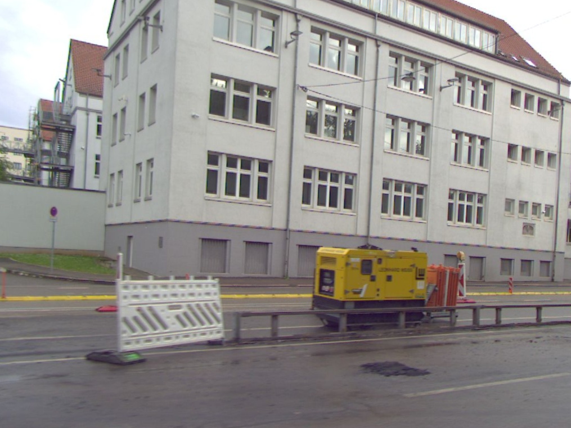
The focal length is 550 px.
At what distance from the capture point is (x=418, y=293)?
463 inches

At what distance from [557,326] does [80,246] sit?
102 feet

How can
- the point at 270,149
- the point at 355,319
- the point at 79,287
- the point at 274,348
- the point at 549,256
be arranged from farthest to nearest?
the point at 549,256, the point at 270,149, the point at 79,287, the point at 355,319, the point at 274,348

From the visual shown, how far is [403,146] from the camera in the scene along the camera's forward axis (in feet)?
127

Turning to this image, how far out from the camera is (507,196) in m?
40.2

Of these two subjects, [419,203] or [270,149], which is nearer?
[270,149]

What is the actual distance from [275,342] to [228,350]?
2.76 feet

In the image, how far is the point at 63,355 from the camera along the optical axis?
758 cm

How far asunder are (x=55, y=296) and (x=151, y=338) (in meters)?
8.00

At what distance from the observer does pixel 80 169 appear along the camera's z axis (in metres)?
54.3

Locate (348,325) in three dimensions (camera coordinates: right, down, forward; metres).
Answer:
(1.25, 2.11, 10.73)

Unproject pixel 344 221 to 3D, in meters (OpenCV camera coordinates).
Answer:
(3.44, 0.45, 32.15)

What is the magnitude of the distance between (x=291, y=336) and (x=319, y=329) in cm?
75

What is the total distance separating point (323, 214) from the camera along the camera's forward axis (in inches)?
1234

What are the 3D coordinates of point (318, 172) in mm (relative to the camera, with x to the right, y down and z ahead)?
(1873, -2198, 31419)

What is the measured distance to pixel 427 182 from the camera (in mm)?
35613

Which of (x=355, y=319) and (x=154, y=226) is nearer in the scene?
(x=355, y=319)

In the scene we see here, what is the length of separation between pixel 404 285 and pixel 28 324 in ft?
24.0

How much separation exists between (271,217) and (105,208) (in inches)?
526

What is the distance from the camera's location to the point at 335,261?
1085 cm

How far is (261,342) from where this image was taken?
9149mm

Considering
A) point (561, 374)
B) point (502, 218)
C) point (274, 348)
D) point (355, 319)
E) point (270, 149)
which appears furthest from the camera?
point (502, 218)

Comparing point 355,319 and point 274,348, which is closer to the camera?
point 274,348
